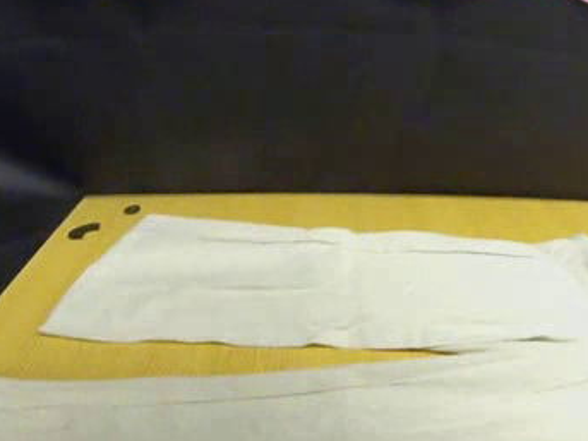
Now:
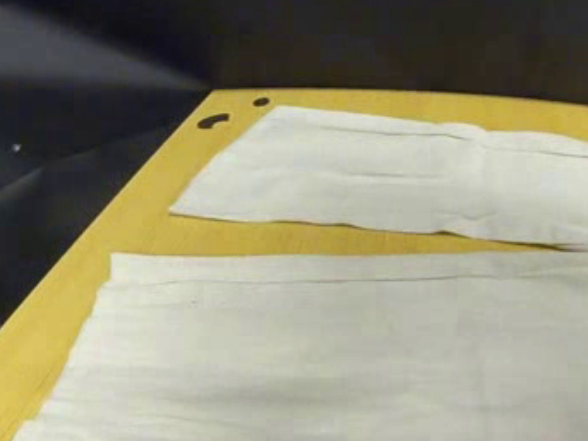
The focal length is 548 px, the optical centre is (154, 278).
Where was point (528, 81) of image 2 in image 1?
[398, 177]
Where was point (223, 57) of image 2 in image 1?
[96, 160]
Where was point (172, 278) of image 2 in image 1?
[43, 403]
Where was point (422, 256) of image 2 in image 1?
[293, 368]
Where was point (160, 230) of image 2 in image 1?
[30, 351]
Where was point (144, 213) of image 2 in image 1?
[15, 332]
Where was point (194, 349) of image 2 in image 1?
out of view
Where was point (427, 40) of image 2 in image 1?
[297, 142]
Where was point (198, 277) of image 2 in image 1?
[68, 399]
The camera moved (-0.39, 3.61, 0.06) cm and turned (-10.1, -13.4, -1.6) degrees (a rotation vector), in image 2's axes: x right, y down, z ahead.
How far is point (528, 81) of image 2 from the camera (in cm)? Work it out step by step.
Same point in image 1: (398, 177)
Lens distortion: too large to triangulate
Depth: about 54.5 cm
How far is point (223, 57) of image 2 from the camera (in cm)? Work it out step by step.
Same point in image 1: (96, 160)
Lens distortion: too large to triangulate
Depth: about 73.4 cm
